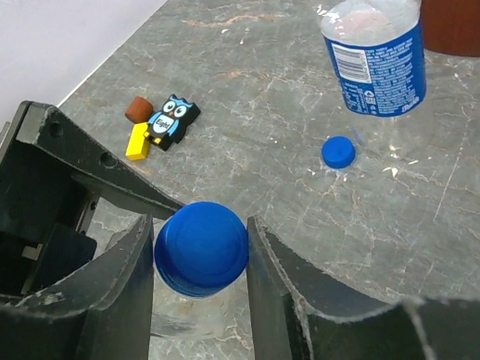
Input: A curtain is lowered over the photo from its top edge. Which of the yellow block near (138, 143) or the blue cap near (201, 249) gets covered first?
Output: the yellow block
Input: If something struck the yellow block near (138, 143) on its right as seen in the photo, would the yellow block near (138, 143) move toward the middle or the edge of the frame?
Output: the edge
